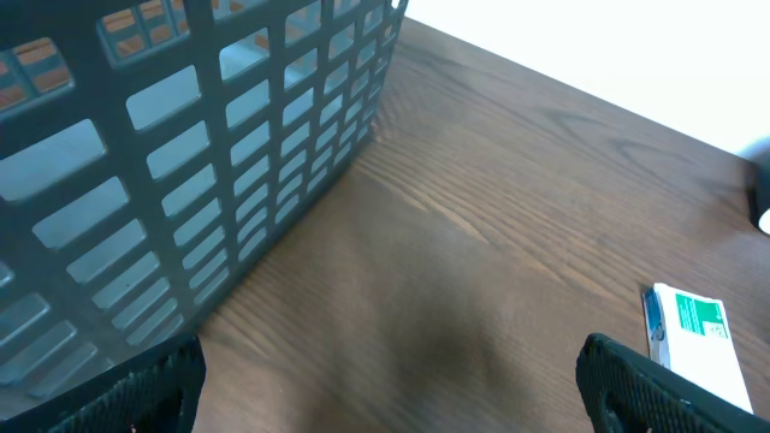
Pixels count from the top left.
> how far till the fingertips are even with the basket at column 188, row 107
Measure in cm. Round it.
6 centimetres along the approach axis.
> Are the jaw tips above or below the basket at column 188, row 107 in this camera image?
The jaw tips appear below the basket at column 188, row 107 in the camera image.
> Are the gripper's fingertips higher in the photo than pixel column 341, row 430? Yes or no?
Yes.
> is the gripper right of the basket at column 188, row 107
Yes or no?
yes
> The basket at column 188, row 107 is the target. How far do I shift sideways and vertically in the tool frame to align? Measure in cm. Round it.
It's 7 centimetres to the left and 5 centimetres up in the gripper's frame.
